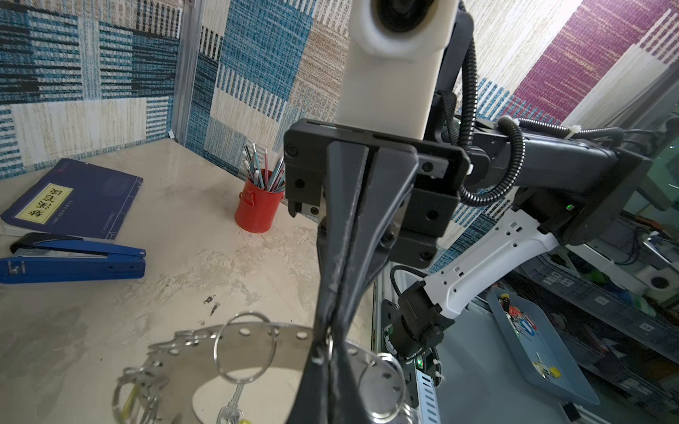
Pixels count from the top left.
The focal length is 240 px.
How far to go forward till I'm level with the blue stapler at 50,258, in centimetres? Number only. 19.7
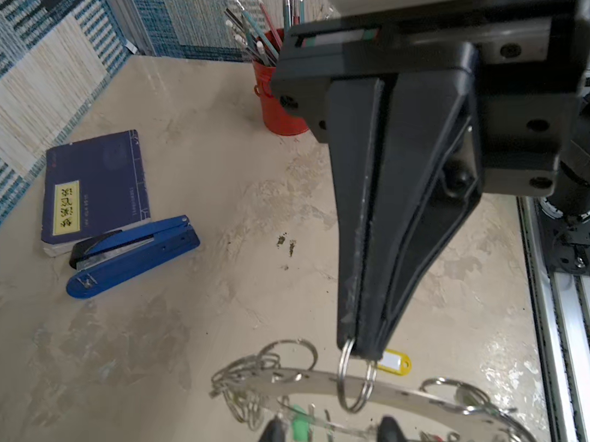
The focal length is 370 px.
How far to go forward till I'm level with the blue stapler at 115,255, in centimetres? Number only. 33.1
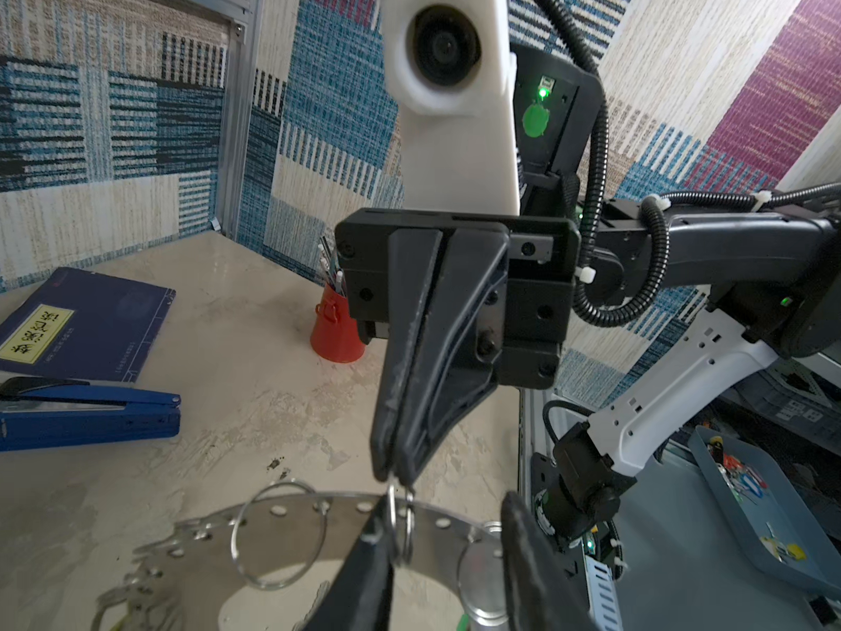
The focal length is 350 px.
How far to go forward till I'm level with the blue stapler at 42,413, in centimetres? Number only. 19.3
